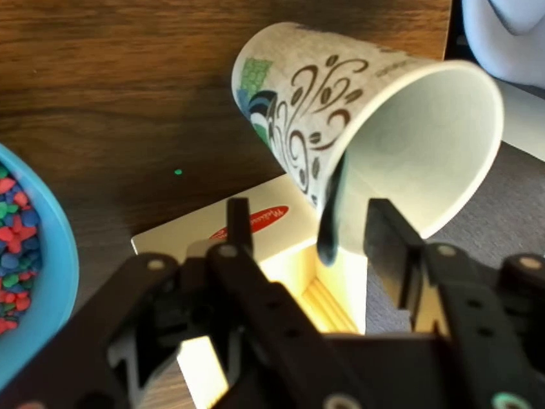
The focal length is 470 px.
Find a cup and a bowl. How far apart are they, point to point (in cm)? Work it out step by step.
Cup: pixel (368, 111), depth: about 16.5 cm
Bowl: pixel (19, 343), depth: about 22.9 cm
Offset across the image: about 18.1 cm
Depth offset = 22.9 - 16.5 = 6.4 cm
Total distance = sqrt(offset across the image^2 + depth offset^2) = sqrt(18.1^2 + 6.4^2) = 19.2 cm
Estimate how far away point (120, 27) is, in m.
0.23
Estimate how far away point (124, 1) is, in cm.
22.0
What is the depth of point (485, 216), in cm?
119.1
